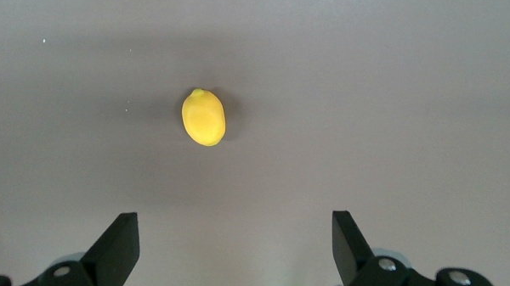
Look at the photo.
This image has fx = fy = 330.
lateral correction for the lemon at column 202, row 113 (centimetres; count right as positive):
-6.6
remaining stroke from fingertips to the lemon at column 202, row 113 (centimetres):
32.0
